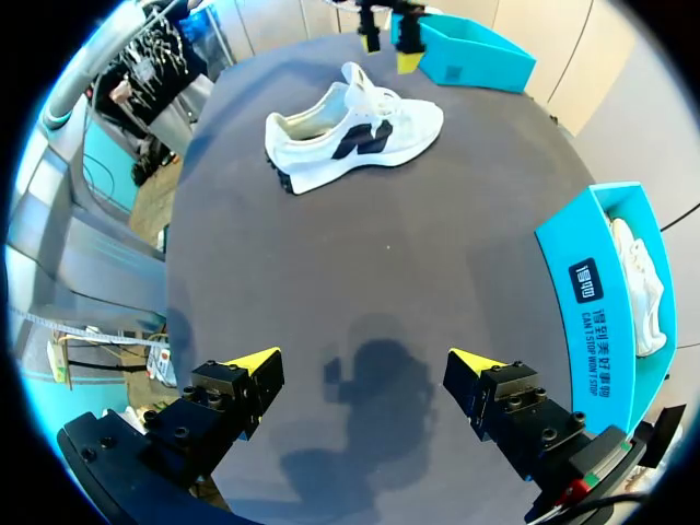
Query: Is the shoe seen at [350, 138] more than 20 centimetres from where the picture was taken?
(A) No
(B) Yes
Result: B
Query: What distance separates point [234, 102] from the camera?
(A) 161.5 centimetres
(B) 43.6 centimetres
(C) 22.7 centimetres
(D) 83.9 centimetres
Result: B
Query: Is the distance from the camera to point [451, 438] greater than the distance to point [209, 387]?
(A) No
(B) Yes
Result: B
